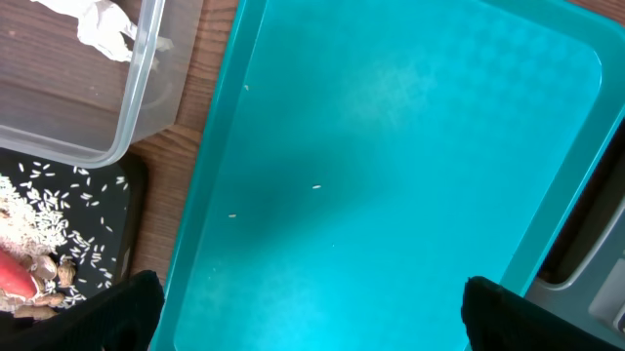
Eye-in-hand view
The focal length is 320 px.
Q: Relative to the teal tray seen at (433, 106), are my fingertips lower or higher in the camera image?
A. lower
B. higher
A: A
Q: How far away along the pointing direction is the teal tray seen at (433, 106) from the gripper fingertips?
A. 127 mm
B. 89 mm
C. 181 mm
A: C
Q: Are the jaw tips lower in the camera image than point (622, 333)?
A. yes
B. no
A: B
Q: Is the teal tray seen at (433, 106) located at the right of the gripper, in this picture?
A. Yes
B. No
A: A
